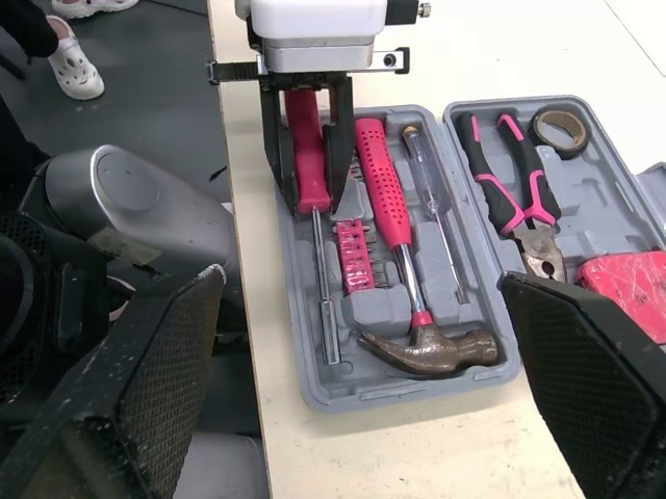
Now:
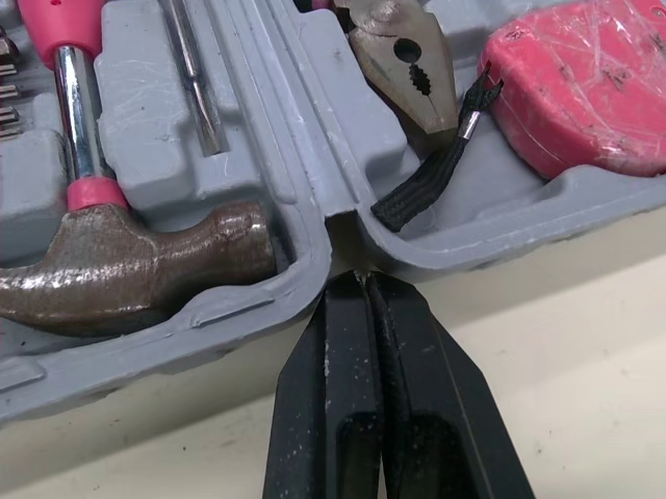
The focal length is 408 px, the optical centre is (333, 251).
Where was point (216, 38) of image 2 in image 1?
[467, 251]
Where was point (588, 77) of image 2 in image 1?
[628, 297]
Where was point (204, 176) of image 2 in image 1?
[462, 314]
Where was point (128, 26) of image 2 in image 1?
[429, 238]
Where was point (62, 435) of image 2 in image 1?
[399, 411]
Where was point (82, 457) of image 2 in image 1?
[408, 422]
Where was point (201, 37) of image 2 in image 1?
[460, 249]
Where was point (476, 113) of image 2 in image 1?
hidden
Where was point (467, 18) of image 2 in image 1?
[574, 250]
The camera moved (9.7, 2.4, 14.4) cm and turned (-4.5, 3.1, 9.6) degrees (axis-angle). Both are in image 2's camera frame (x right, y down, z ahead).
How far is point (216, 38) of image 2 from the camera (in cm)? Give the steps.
In image 1: (467, 251)
Lens distortion: small
With the camera's turn undone = (467, 251) rotated by (4.5, -3.1, -9.6) degrees = (439, 199)
Shift in x = 439 - 216 = 223 px
Pixels from centre = 439 - 333 = 106 px
Depth = (focal length · move right - pixels from centre · move ahead) / shift = (408 · 9.7 - 106 · 14.4) / 223 = (3957.6 - 1526.4) / 223 = 2431.2 / 223 = 10.9 cm
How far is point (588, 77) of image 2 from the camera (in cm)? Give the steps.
In image 1: (628, 297)
Lens distortion: small
With the camera's turn undone = (628, 297) rotated by (4.5, -3.1, -9.6) degrees = (596, 218)
Shift in y = 218 - 77 = 141 px
Pixels from centre = 218 - 251 = -33 px
Depth = (focal length · move down - pixels from centre · move ahead) / shift = (408 · 2.4 - (-33) · 14.4) / 141 = (979.2 - (-475.2)) / 141 = 1454.4 / 141 = 10.3 cm
